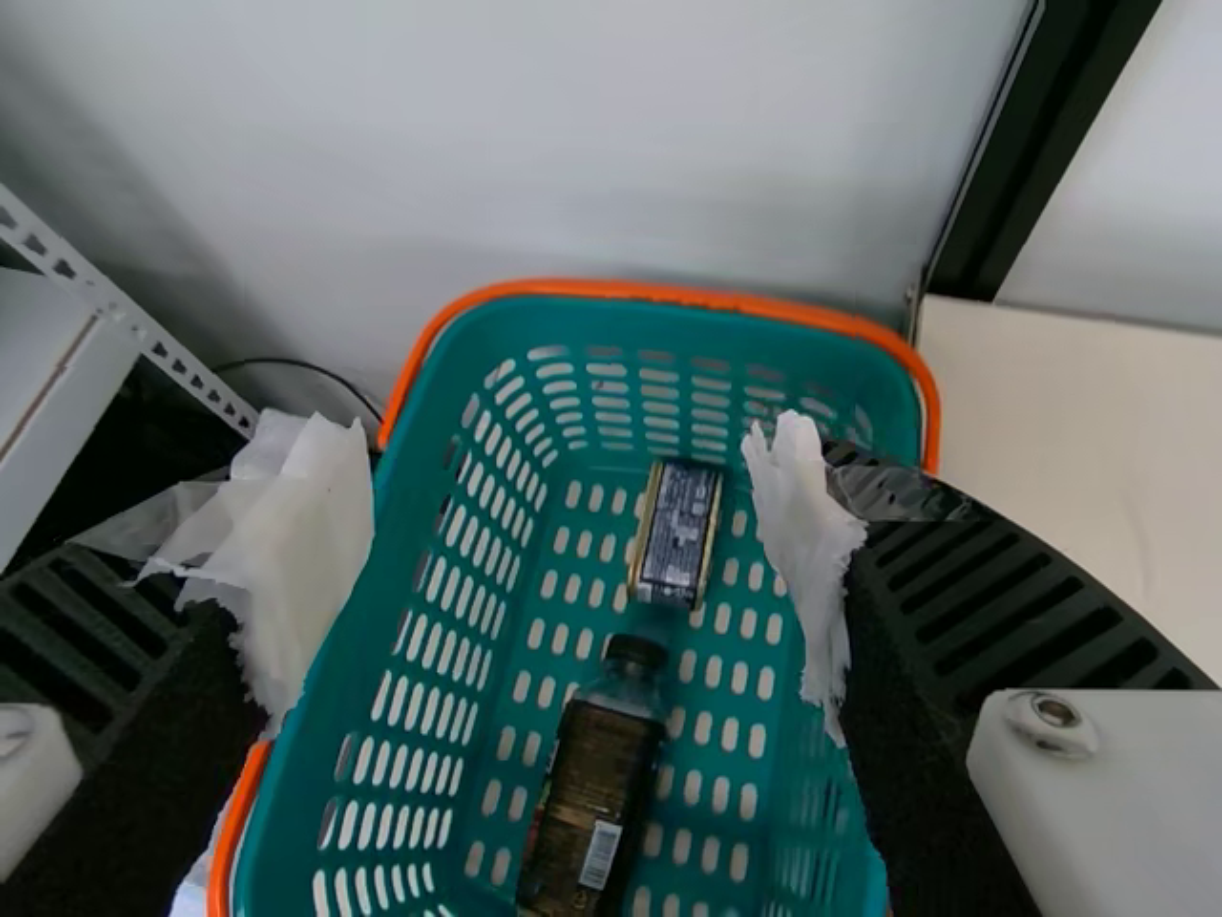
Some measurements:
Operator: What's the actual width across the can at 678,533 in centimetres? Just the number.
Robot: 5.1
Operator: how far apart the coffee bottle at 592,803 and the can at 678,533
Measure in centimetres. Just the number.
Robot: 17.3
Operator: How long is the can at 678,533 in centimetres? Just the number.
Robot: 9.9
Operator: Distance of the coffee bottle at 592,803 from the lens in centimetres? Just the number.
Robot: 41.9
